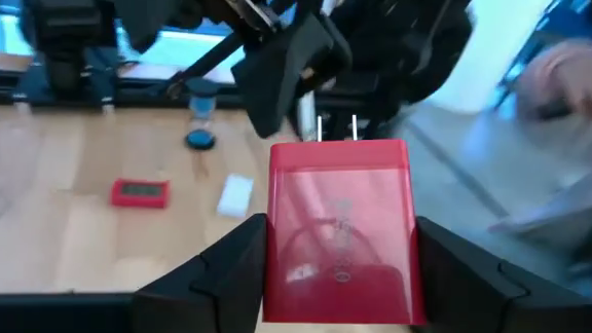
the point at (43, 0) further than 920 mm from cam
no
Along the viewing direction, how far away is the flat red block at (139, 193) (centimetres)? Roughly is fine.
40
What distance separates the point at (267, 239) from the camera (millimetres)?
97
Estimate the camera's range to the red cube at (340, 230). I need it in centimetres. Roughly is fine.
10
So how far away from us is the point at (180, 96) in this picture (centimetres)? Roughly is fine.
58
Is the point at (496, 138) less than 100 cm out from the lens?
no
